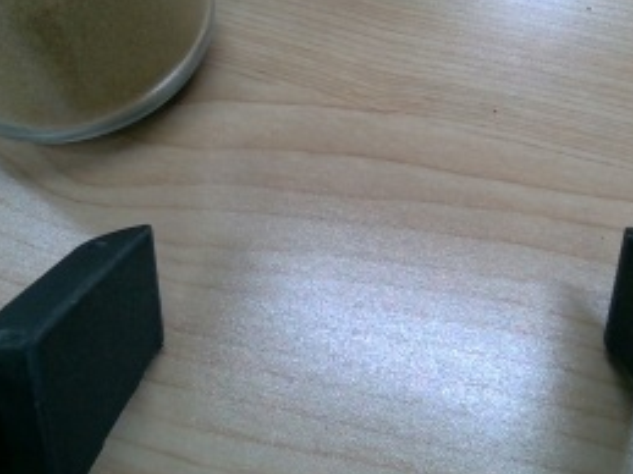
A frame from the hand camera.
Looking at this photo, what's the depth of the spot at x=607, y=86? Roughly 12.7cm.
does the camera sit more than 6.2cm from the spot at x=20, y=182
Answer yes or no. Yes.
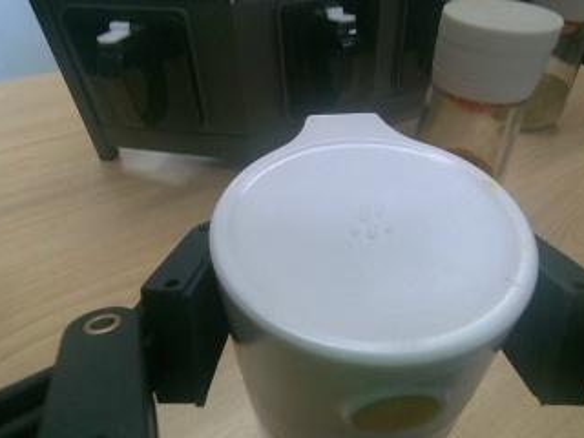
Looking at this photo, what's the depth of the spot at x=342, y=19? Roughly 25.5cm.
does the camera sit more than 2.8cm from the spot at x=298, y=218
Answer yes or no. Yes.
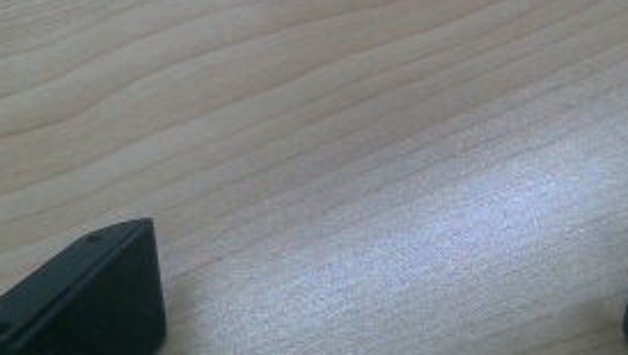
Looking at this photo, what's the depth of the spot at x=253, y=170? Roughly 11.8cm.
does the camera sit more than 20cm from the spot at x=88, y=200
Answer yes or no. No.
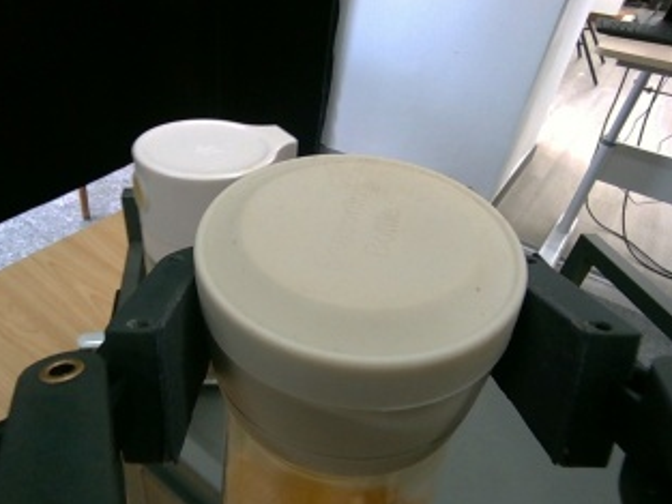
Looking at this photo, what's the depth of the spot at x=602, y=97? Roughly 315.2cm.
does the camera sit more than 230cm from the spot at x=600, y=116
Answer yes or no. Yes.
